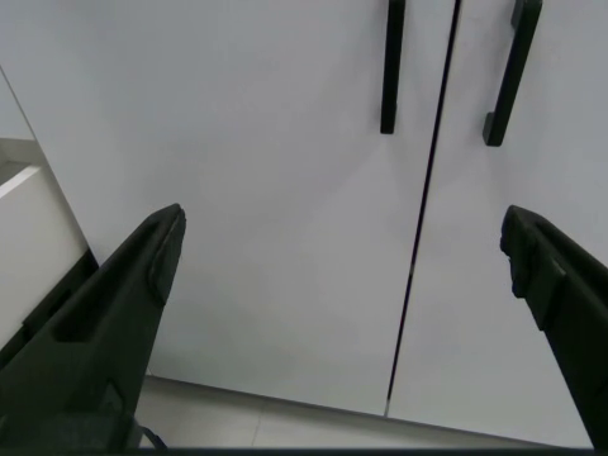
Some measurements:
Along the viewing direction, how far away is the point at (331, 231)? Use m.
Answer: 0.407 meters
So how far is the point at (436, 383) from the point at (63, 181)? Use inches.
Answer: 20.3 inches
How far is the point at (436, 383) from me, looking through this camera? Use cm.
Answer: 54.0 centimeters
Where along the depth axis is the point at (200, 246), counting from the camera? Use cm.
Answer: 46.8 centimeters
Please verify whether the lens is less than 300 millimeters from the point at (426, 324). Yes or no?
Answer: No
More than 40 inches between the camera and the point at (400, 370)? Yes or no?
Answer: No
